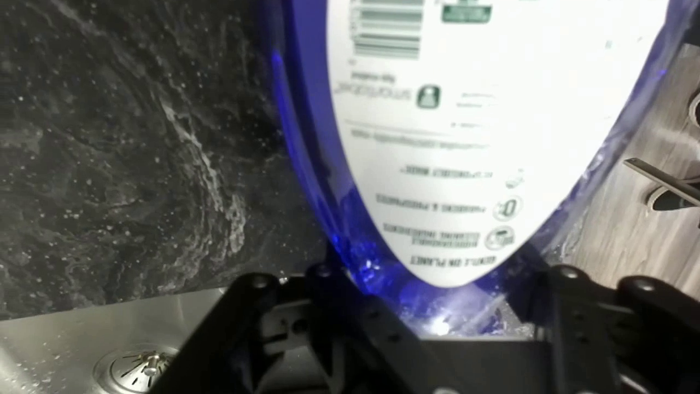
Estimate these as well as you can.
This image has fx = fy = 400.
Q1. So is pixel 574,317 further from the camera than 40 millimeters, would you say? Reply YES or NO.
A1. YES

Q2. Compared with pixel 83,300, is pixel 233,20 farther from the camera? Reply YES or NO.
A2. NO

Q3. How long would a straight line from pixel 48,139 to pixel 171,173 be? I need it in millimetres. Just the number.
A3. 45

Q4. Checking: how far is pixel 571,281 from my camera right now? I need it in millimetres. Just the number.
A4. 119

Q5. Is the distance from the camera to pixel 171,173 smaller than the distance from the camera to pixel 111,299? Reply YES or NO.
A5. YES

